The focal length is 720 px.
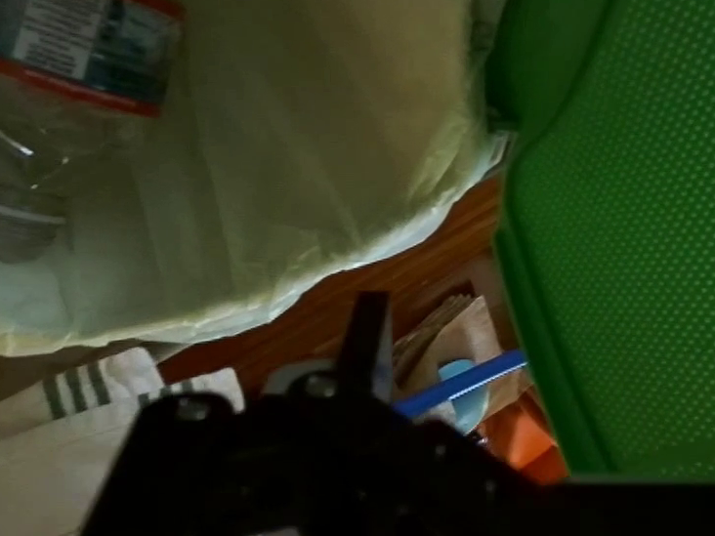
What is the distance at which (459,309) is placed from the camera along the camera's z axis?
50.0cm

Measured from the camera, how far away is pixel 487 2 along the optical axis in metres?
0.23

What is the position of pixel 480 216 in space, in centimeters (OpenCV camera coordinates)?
(8.1, -3.4, 46.4)

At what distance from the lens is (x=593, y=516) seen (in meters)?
0.08

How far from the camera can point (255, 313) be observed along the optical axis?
260mm

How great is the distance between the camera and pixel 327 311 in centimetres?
47.2

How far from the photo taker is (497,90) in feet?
0.85

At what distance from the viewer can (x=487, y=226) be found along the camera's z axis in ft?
1.54

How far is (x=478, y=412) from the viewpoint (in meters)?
0.53

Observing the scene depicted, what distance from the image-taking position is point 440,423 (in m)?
0.10
